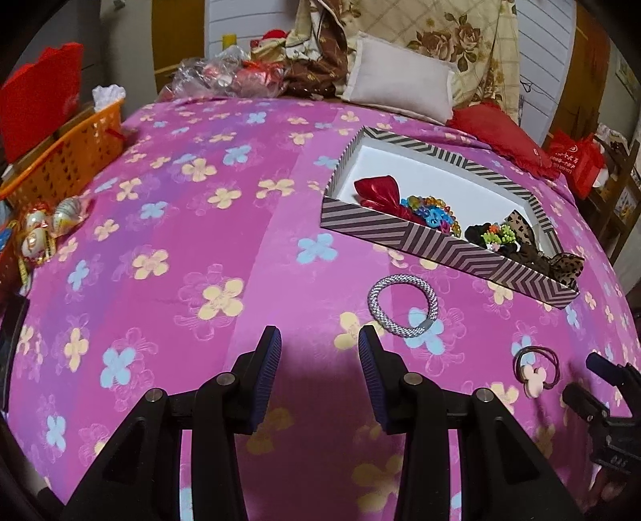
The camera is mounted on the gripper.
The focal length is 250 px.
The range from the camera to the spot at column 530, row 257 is 21.3 cm.
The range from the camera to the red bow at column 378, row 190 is 24.2 cm.
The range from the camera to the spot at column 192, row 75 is 52.5 cm.
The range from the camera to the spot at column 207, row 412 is 5.9 cm.
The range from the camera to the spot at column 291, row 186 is 27.6 cm.
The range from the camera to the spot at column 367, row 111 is 51.0 cm.
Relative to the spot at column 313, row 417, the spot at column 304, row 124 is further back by 28.6 cm.
